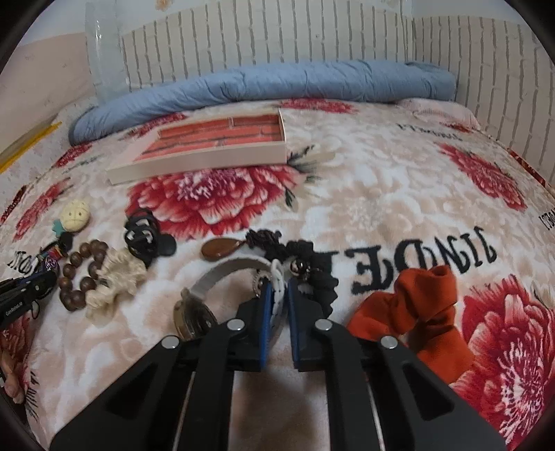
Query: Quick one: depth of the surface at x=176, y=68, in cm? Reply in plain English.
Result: It's about 89.4 cm away.
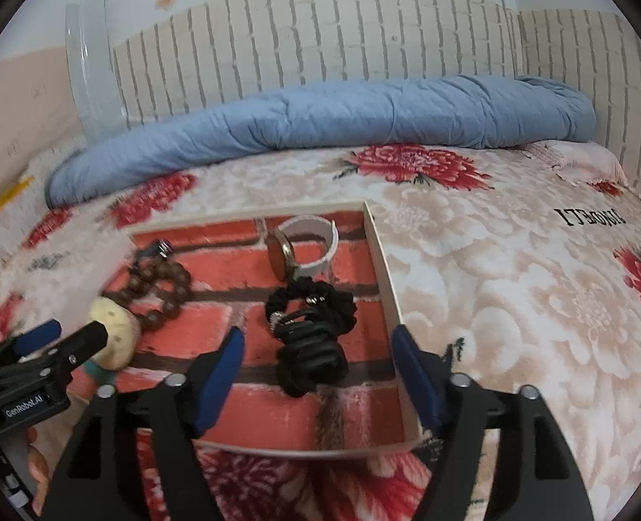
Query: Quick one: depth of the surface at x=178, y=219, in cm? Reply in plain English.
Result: It's about 29.2 cm away.
